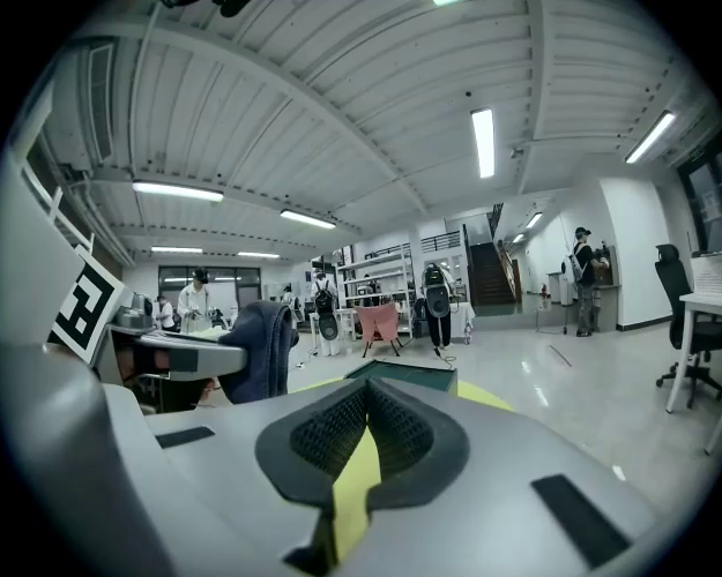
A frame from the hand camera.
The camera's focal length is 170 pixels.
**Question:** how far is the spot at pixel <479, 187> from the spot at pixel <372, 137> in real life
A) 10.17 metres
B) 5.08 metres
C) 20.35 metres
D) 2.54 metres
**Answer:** D)

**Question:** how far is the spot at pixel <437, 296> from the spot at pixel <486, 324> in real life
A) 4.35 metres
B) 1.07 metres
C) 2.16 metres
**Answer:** C)

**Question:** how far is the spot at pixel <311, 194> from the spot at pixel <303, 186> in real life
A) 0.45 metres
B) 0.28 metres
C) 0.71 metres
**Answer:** B)

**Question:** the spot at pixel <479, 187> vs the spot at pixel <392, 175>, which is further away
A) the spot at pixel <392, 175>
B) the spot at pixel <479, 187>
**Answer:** B)

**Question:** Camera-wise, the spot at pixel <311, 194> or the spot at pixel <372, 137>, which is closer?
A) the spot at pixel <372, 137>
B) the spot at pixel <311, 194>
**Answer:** A)

